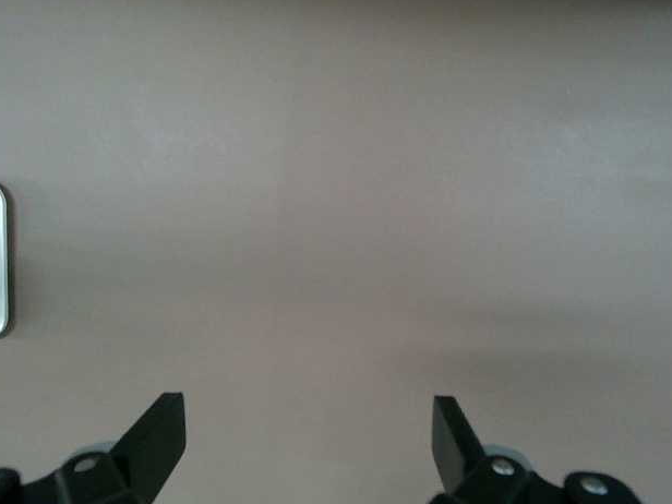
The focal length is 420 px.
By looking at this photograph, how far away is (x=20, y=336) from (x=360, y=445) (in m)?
0.502

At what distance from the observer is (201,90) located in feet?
1.789

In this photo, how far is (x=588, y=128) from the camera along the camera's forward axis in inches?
21.18

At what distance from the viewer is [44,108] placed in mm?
553

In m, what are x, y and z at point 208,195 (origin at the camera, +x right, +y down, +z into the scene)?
(-0.168, -0.074, 0.561)

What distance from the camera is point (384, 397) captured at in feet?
1.925

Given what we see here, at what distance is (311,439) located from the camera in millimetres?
597

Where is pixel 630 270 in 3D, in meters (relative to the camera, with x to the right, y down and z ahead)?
(0.395, 0.024, 0.558)

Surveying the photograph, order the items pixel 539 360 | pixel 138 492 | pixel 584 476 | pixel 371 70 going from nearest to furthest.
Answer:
pixel 584 476 < pixel 138 492 < pixel 371 70 < pixel 539 360

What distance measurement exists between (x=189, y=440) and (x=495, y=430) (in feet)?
1.429

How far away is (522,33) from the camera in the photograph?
527mm

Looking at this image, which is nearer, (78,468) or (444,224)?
(78,468)

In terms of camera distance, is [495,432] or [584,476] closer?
[584,476]

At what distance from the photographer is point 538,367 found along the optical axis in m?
0.576

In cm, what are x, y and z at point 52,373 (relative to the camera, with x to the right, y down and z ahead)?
(-40.0, 17.2, 59.5)

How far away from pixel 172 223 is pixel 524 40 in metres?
0.512

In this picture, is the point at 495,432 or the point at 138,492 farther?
the point at 495,432

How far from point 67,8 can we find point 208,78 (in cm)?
19.9

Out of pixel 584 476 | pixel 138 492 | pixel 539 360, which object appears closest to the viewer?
pixel 584 476

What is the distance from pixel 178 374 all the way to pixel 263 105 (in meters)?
0.386

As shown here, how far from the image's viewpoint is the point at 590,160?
1.780ft

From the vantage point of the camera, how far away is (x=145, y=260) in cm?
57.3

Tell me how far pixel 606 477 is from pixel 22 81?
2.327 ft
